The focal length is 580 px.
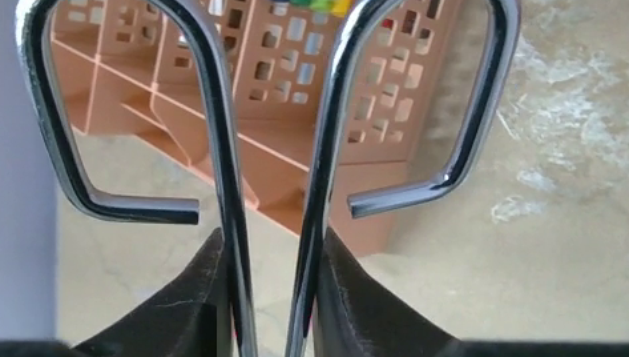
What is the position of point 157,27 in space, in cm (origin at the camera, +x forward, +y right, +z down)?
(47.5, -13.2, -12.6)

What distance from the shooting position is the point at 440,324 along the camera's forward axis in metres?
0.37

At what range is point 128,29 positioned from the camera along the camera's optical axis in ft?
1.49

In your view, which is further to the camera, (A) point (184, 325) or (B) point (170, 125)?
(B) point (170, 125)

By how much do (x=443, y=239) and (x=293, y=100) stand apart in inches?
5.27

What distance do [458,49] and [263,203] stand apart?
16.4 cm

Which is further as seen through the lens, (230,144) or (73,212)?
(73,212)

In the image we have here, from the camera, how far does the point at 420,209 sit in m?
0.37

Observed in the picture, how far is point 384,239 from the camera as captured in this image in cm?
38.9

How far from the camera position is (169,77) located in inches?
15.92

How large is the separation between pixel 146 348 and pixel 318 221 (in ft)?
0.17

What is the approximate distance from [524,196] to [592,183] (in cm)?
3.6

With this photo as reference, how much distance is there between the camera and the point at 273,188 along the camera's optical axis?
0.41 meters

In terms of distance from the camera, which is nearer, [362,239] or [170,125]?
[362,239]

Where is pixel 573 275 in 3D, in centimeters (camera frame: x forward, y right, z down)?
(31.9, 14.0, 5.2)

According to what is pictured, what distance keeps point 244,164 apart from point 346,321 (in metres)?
0.30

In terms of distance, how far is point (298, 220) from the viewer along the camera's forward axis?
16.07 inches

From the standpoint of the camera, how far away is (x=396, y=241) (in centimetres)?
38.8

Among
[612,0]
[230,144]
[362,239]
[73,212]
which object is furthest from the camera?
[73,212]

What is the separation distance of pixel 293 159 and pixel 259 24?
84 mm

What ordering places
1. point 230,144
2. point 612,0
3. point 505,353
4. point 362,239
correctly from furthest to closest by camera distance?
1. point 362,239
2. point 612,0
3. point 230,144
4. point 505,353

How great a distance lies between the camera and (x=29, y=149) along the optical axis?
70.4 centimetres

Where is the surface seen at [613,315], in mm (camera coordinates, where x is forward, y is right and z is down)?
(309, 155, 71)
